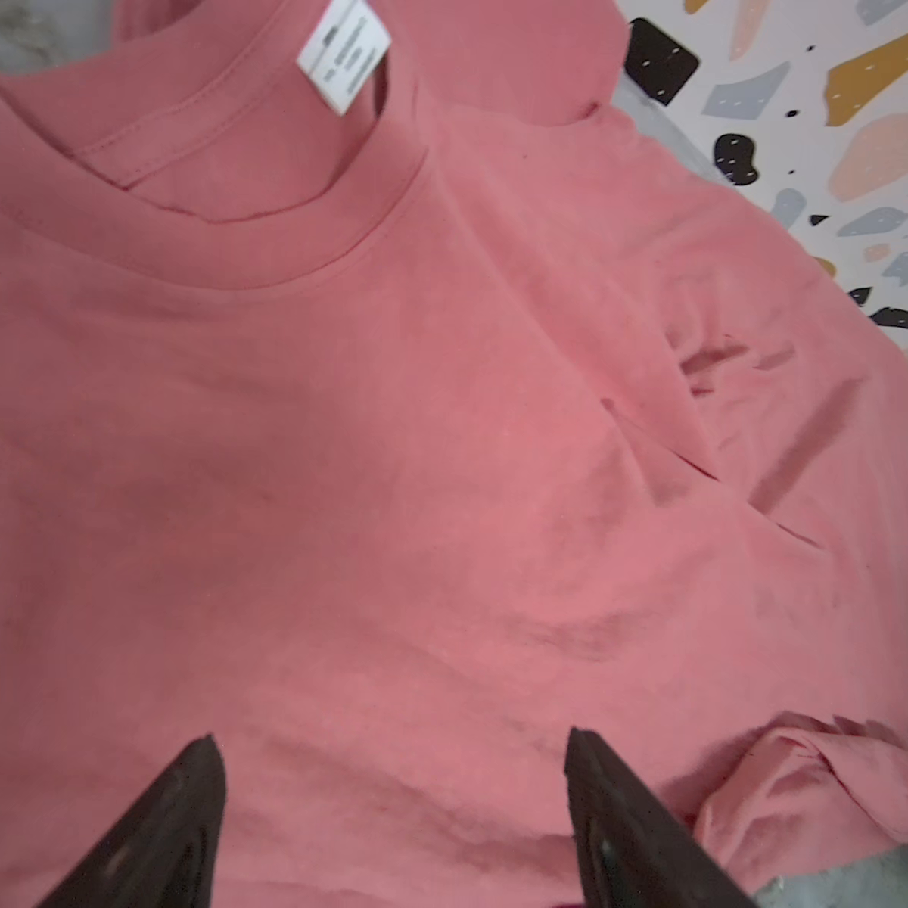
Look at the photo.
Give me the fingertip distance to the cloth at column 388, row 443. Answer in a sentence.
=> The gap between the jaw tips and the cloth at column 388, row 443 is about 108 mm.
